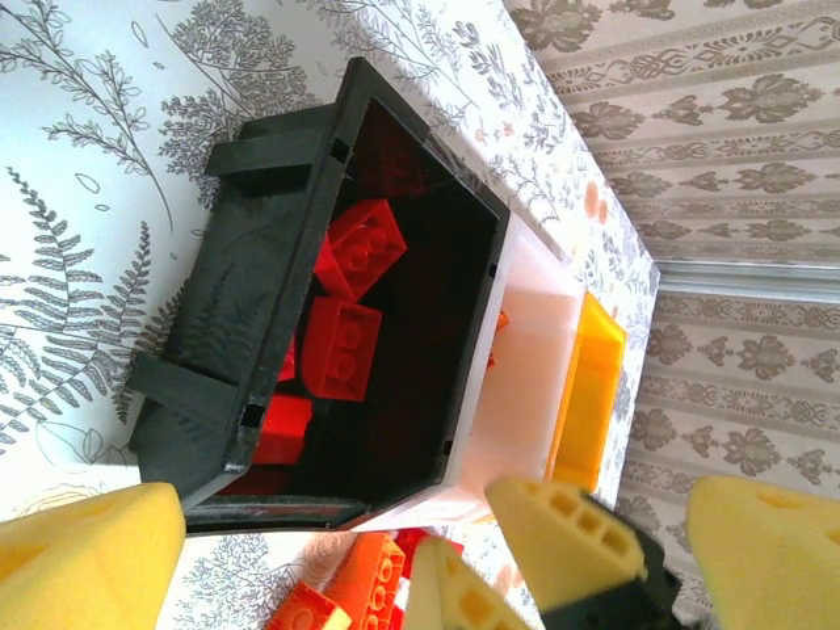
### which is closer to the gripper fingertips, the white container near [512, 399] or the black container near [298, 167]? Return JSON.
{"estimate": "black container"}

### closer to the fingertips — the small orange lego near [365, 583] or the yellow bin near [587, 400]? Return JSON.
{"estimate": "small orange lego"}

